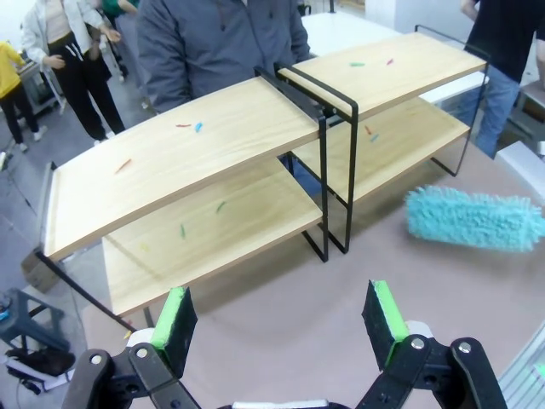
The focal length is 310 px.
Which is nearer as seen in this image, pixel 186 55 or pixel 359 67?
pixel 359 67

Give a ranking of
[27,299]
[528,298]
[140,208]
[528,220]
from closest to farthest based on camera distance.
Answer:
[140,208] < [528,220] < [528,298] < [27,299]

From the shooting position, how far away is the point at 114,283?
494 mm

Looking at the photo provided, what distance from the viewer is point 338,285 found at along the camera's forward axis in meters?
0.607

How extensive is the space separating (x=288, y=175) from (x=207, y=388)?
44.4 centimetres

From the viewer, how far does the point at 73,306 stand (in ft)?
4.743

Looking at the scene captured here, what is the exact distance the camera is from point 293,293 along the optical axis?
2.007ft

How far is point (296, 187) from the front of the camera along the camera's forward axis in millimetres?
581

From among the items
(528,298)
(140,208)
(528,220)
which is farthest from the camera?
(528,298)

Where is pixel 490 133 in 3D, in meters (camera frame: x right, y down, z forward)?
(1.194, -0.415, 1.363)

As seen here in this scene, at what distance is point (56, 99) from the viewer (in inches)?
125.03

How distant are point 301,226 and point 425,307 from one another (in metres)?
0.308

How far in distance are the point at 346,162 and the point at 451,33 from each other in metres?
1.921

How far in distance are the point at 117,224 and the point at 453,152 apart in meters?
0.870

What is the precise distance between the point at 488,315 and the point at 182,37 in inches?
34.16

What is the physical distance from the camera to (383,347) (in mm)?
104

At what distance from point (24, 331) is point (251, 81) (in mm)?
1482

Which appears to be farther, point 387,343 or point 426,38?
point 426,38

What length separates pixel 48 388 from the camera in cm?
114.3

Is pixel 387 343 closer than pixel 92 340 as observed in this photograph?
Yes

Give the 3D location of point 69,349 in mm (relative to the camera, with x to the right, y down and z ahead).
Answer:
(-1083, 751, 1275)

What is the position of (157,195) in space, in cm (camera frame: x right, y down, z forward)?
(-13.8, -1.6, 35.6)

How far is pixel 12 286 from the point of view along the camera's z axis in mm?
1563
